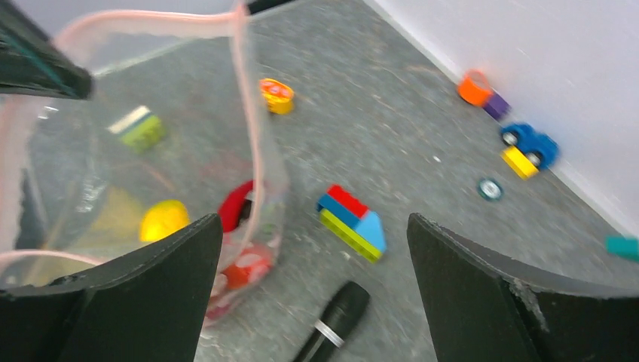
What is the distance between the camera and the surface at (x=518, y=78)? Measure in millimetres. approx. 544 millimetres
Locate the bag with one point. (x=143, y=158)
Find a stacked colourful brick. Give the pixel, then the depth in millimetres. (x=350, y=222), 442 millimetres
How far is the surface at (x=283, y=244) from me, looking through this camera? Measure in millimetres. approx. 456 millimetres
